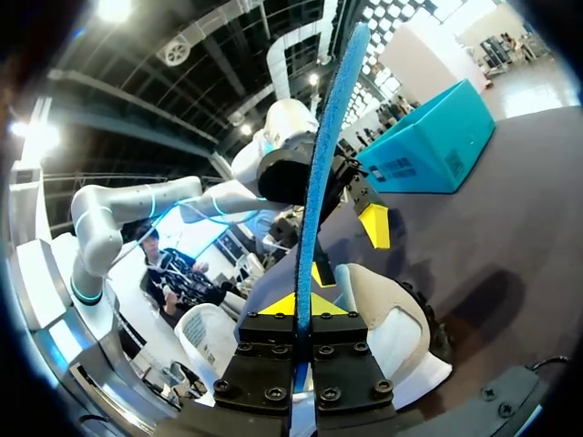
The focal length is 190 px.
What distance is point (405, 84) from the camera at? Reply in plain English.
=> In this image, the depth of point (405, 84) is roughly 13.6 feet.
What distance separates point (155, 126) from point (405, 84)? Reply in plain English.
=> Point (155, 126) and point (405, 84) sit about 23.9 feet from each other.
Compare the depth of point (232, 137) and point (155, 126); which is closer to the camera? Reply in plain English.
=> Of point (232, 137) and point (155, 126), nearest the camera position is point (155, 126).
